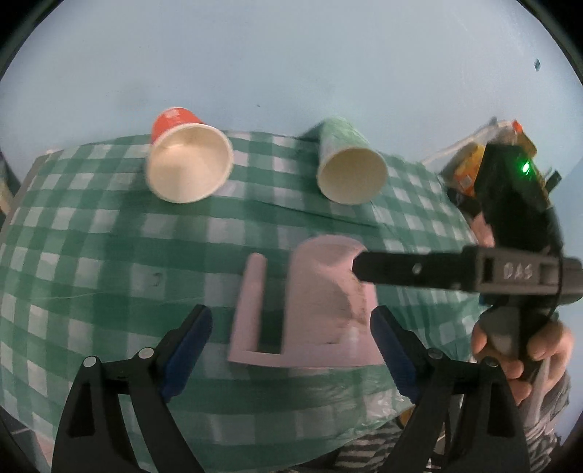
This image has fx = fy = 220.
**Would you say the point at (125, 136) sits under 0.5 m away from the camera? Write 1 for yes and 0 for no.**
1

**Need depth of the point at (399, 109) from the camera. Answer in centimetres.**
about 29.8 cm

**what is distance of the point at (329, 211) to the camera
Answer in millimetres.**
about 270 mm

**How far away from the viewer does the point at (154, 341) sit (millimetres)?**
about 144 mm

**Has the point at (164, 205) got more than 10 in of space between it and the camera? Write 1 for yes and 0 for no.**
0

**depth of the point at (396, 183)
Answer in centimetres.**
about 35.7 cm

